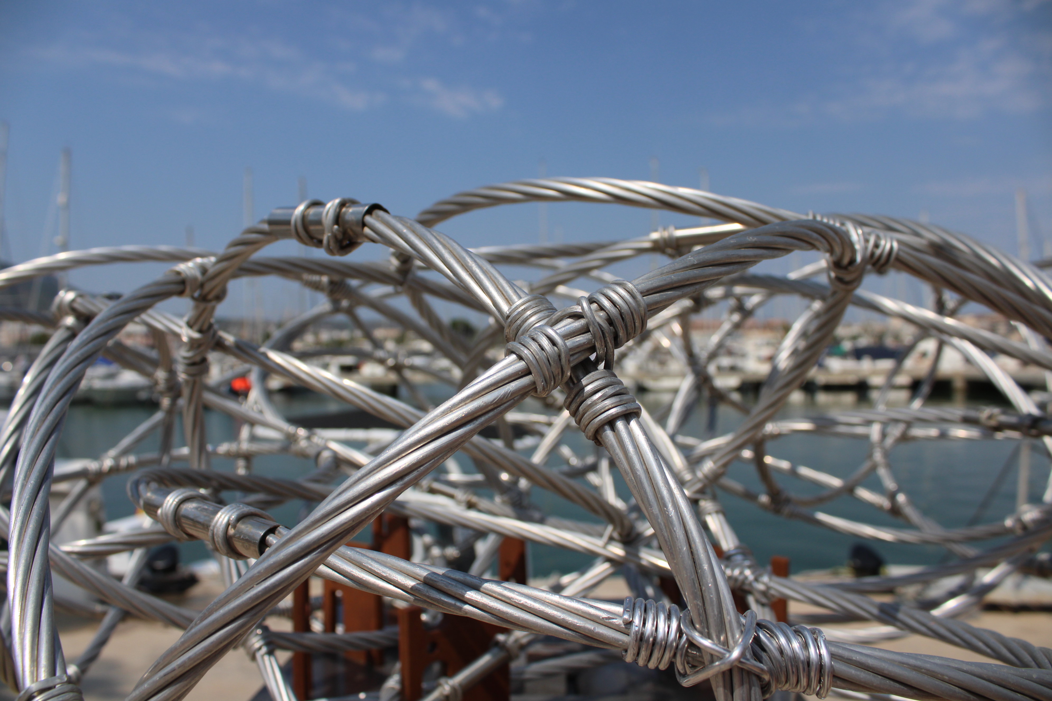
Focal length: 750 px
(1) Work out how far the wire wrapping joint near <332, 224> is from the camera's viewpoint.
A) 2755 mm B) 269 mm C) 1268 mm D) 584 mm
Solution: D) 584 mm
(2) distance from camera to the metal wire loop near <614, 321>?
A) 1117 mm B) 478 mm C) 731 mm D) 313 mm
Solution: B) 478 mm
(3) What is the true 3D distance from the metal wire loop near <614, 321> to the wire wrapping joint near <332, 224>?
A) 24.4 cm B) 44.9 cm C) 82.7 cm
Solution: A) 24.4 cm
